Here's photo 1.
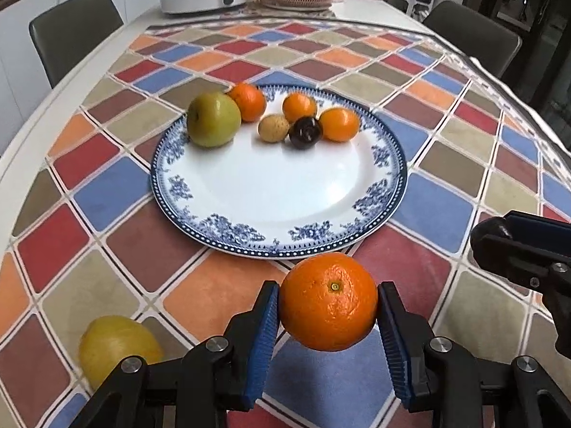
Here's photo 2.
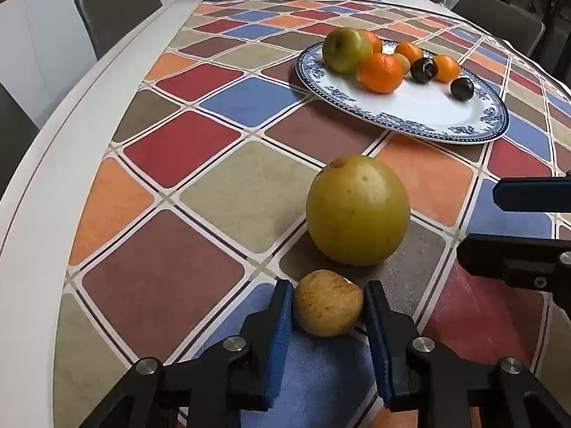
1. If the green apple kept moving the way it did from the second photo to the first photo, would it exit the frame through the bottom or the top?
The bottom
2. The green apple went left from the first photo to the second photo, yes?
No
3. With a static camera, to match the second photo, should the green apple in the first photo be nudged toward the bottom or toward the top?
Toward the top
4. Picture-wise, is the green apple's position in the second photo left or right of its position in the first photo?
Right
